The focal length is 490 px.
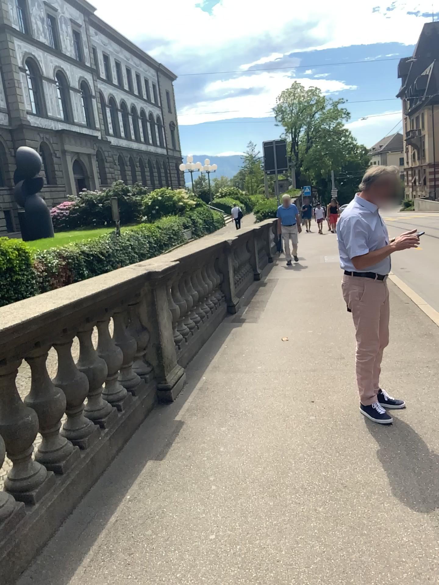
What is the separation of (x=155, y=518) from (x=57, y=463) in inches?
21.5

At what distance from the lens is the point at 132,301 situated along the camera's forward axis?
3.48 m

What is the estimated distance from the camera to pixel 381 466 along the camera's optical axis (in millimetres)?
2686

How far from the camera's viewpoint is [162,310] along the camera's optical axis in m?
3.79

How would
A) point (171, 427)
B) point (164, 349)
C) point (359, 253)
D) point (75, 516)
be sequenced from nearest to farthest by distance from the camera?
point (75, 516)
point (359, 253)
point (171, 427)
point (164, 349)

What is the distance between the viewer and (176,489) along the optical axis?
2574 millimetres

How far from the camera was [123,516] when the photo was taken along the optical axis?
2.35m

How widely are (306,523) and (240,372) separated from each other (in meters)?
2.09

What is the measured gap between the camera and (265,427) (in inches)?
127

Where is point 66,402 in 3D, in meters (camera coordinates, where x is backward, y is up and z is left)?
(-2.58, -0.62, 0.81)

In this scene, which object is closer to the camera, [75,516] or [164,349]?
[75,516]

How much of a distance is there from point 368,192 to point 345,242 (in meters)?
0.34

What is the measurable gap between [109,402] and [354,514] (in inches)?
62.6

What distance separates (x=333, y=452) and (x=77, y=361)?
5.20 ft

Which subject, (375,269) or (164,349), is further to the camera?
(164,349)

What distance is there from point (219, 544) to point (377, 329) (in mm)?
1727

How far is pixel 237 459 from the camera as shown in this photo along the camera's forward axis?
2.85m

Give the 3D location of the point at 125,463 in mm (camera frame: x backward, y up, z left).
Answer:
(-2854, -1042, 543)

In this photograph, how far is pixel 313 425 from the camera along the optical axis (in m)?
3.22

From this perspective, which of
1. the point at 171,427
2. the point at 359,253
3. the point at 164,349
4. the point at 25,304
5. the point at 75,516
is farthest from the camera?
the point at 164,349

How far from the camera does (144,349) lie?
3.61 metres

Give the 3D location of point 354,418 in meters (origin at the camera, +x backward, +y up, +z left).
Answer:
(-3.28, -0.89, -0.91)
